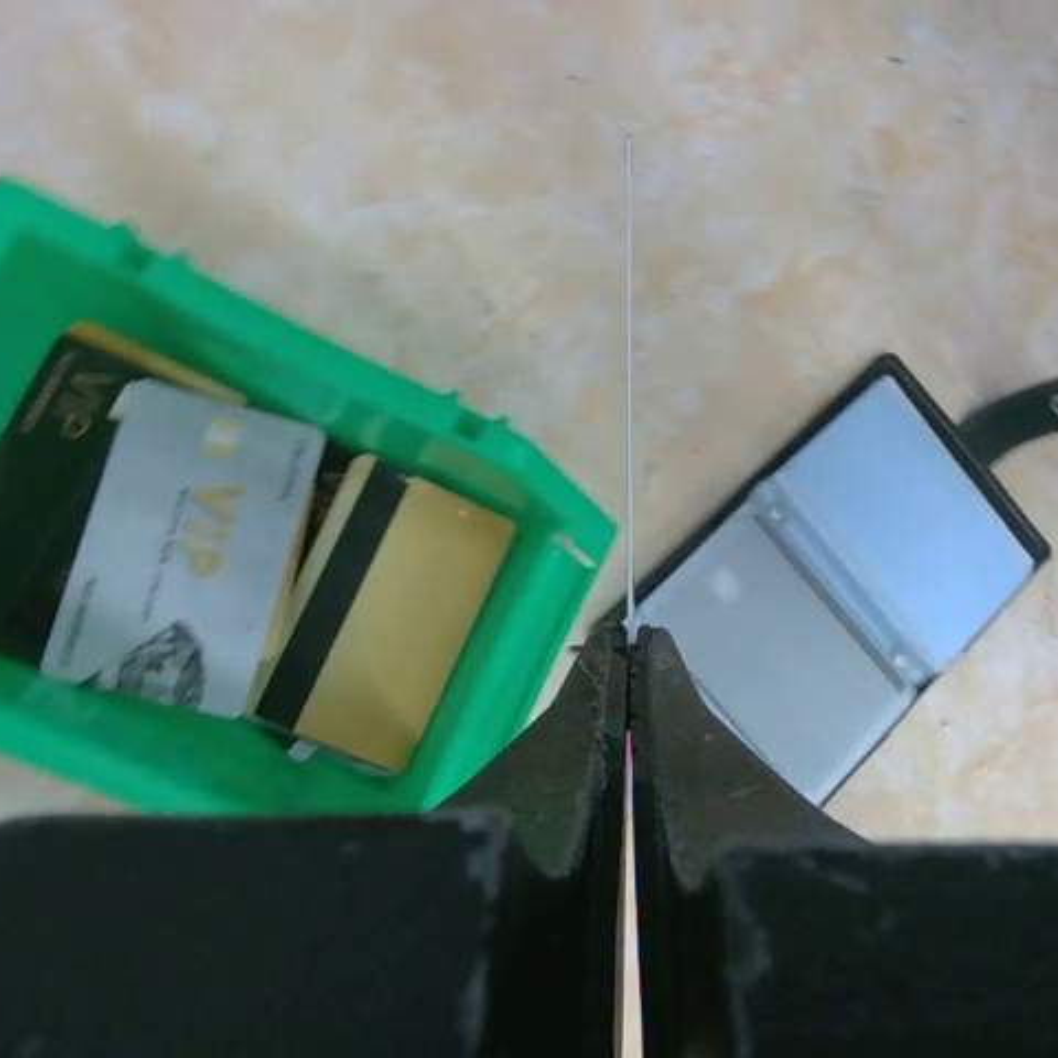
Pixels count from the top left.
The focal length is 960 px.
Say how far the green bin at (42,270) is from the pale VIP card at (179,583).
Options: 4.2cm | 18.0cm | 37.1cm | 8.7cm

8.7cm

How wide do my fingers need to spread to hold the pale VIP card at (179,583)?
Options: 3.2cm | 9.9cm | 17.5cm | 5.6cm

5.6cm

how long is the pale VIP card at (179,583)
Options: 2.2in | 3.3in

3.3in

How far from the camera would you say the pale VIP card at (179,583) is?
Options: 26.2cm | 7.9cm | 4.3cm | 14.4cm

26.2cm

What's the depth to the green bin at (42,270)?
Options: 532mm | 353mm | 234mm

234mm

